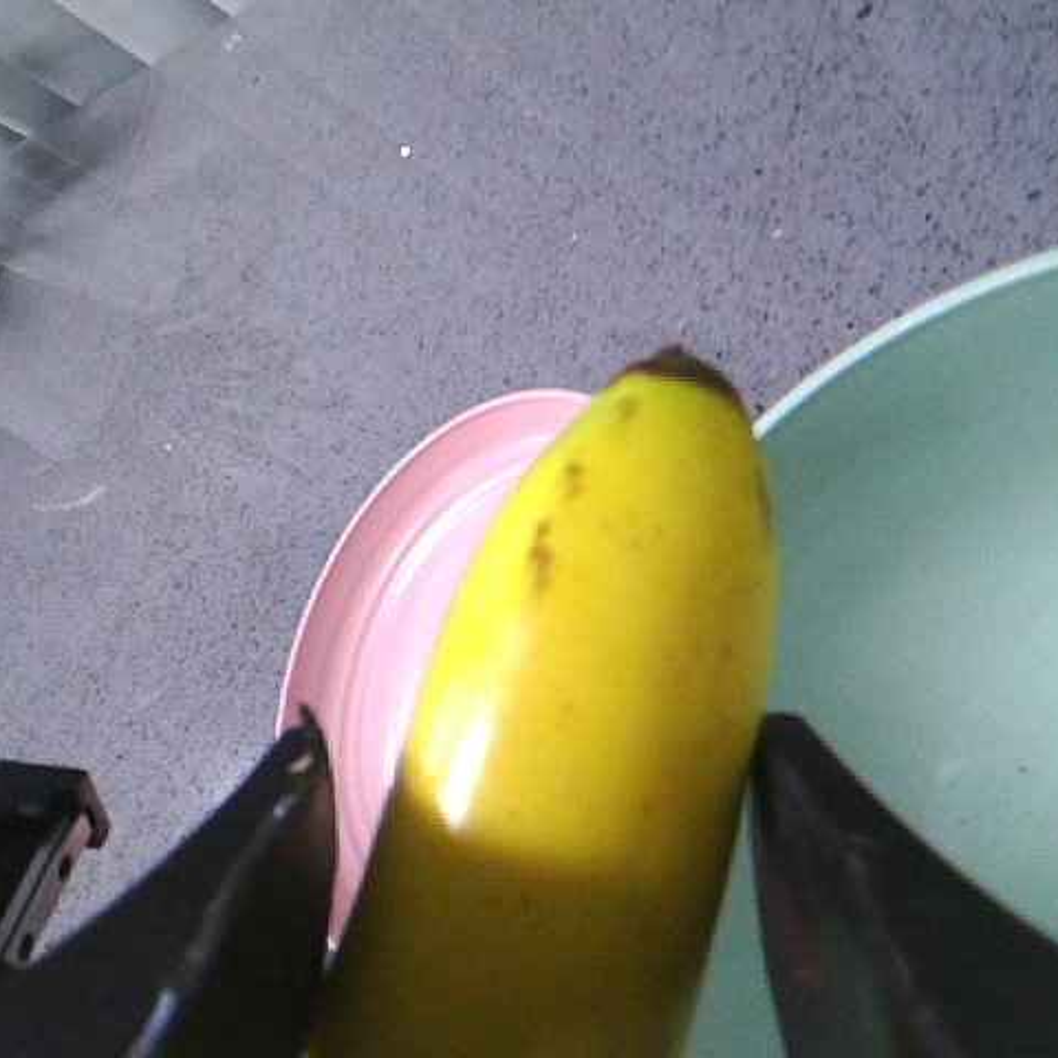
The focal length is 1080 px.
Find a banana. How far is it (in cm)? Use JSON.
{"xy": [547, 871], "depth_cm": 9.1}
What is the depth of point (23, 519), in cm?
77.1
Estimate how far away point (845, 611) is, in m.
0.231
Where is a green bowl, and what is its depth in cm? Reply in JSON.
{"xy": [997, 474], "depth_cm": 21.3}
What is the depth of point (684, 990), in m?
0.097
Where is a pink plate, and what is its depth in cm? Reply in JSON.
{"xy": [380, 600], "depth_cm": 42.8}
